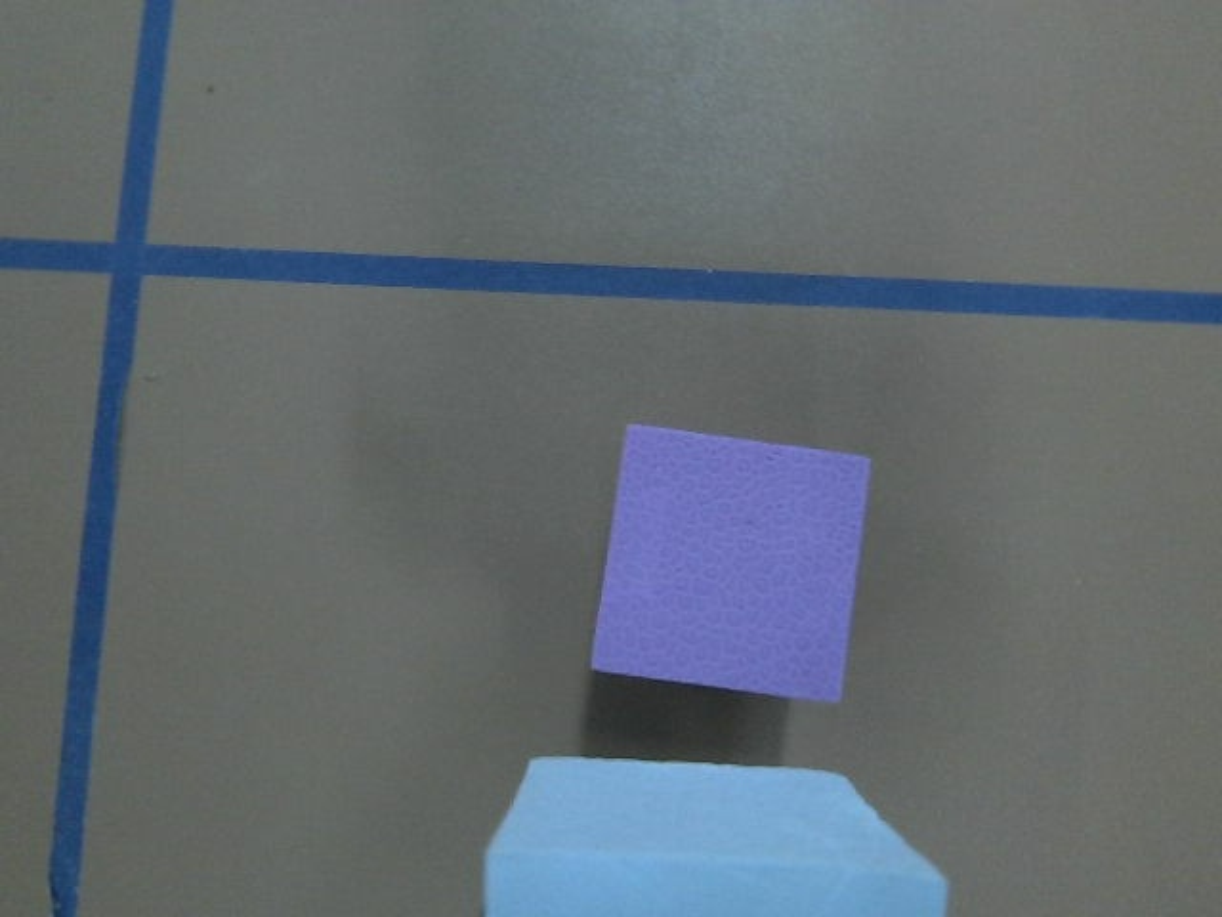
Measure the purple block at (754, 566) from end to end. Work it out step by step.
Real size ≈ 6.0 cm
Edges: (609, 546), (855, 580)
Size in pixels = √((855 - 609)² + (580 - 546)²) = 248 px
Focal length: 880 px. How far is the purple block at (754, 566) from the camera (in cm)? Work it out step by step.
Distance = focal length · real size / size in pixels = 880 · 6.0 / 248 = 21.3 cm
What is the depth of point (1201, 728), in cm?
26.7
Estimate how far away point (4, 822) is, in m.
0.271
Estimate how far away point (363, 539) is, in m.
0.276
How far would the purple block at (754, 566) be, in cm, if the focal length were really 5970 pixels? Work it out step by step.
Distance = focal length · real size / size in pixels = 5970 · 6.0 / 248 = 144.4 cm
